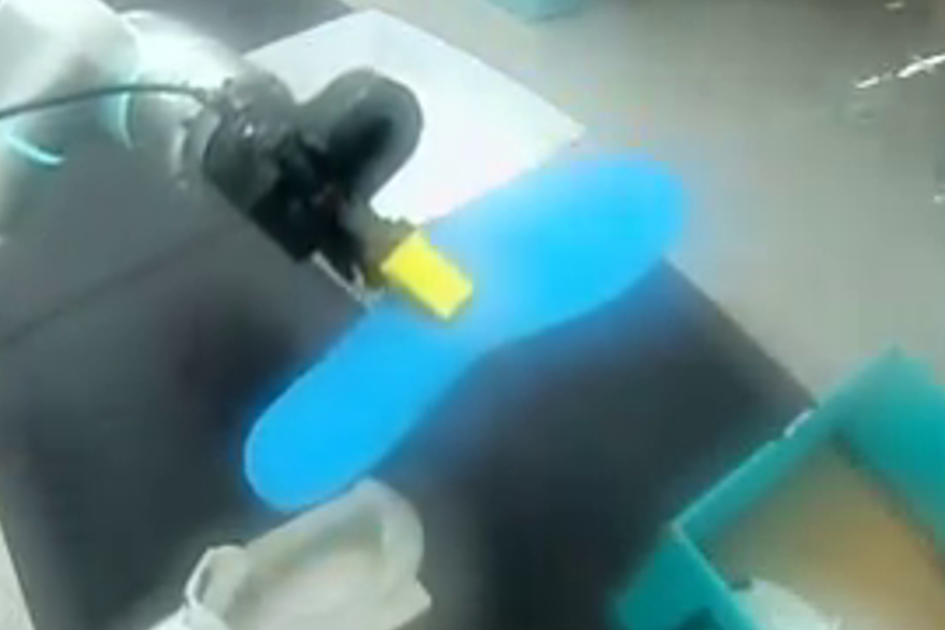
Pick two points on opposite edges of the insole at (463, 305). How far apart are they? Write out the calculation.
Physical size ≈ 25.5 cm
Edge pixels: (246, 461), (659, 166)
Size in pixels = sqrt((659 - 246)^2 + (461 - 166)^2) = 508 px
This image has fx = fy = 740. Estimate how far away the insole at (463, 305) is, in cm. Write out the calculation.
Depth = focal length * physical size / size in pixels = 740 * 25.5 / 508 = 37.1 cm
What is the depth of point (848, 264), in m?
1.937
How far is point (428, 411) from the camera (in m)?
0.348
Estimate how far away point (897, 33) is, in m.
2.898
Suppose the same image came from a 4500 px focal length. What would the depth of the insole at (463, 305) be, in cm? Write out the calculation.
Depth = focal length * physical size / size in pixels = 4500 * 25.5 / 508 = 225.9 cm
